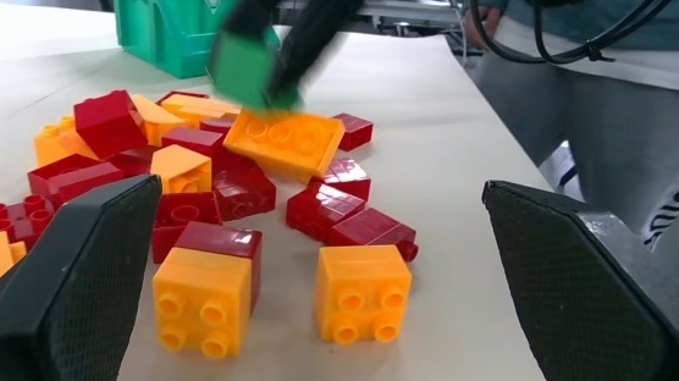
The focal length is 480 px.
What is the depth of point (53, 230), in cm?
7.1
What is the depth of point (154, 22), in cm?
49.5
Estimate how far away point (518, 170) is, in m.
0.348
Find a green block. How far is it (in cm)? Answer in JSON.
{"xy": [242, 67], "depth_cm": 25.1}
